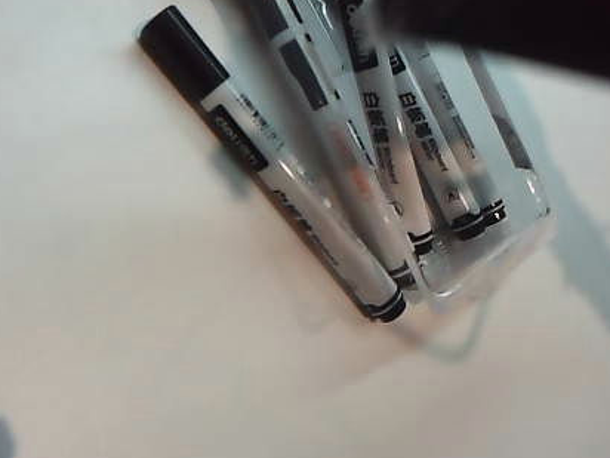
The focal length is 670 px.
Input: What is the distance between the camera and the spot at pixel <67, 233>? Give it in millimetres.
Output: 213
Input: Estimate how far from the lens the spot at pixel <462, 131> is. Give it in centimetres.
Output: 31.0
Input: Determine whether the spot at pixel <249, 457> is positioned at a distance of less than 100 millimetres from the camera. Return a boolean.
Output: False
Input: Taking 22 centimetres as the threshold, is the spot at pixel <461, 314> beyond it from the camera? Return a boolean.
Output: True
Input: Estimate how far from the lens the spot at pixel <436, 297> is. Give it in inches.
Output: 11.8
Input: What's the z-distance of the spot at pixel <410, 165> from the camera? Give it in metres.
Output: 0.288
